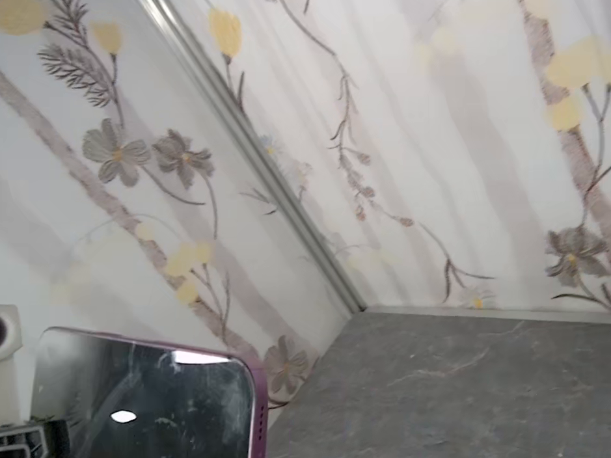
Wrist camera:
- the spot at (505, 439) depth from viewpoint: 50.7 centimeters
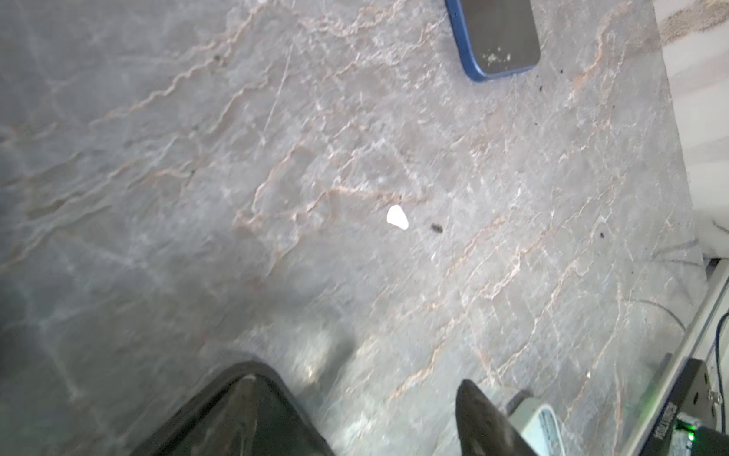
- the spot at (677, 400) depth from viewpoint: 27.2 centimeters
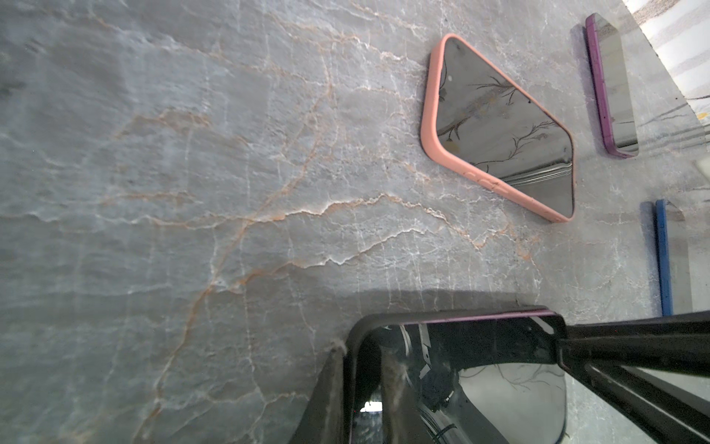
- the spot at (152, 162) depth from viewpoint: 8.2 centimeters
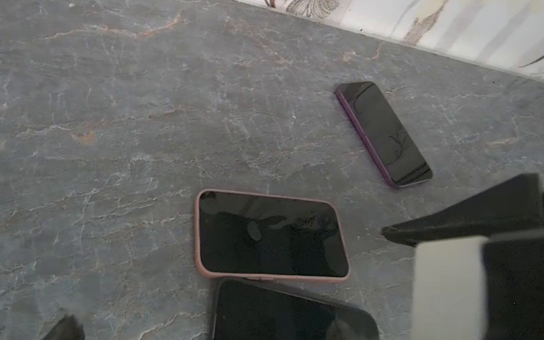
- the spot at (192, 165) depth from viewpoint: 34.1 centimeters
